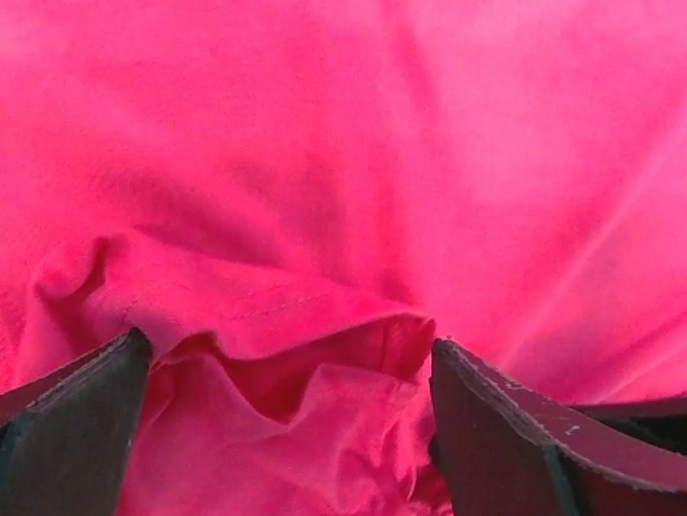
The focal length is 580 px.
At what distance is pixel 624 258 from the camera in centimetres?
27.3

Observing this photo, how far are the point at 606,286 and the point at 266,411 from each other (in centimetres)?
17.3

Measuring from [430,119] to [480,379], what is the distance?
12.2 centimetres

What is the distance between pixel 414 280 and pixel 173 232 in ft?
0.300

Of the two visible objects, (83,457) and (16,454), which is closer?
(16,454)

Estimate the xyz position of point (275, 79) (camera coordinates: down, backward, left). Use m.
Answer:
(-0.055, -0.180, 0.021)

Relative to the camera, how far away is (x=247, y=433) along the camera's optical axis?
0.182 meters

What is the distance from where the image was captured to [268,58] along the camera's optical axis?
17.7 centimetres

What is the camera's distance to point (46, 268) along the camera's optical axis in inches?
5.93

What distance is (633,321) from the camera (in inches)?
11.21

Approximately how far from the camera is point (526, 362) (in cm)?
25.3

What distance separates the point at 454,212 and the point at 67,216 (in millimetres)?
135

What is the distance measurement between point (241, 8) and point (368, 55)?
0.148ft

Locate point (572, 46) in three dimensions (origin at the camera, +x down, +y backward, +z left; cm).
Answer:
(-8.4, -23.8, -9.1)

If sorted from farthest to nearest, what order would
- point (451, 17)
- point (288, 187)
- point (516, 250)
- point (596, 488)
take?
point (516, 250) > point (451, 17) > point (288, 187) > point (596, 488)

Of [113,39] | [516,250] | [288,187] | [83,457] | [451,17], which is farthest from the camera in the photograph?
[516,250]

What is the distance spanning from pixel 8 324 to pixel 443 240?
0.488 feet

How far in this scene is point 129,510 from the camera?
0.171m

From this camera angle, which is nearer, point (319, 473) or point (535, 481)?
point (535, 481)

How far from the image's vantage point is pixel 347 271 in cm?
20.2

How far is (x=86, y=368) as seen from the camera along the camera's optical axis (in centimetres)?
11.3

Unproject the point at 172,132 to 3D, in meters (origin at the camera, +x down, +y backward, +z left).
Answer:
(-0.036, -0.166, 0.050)
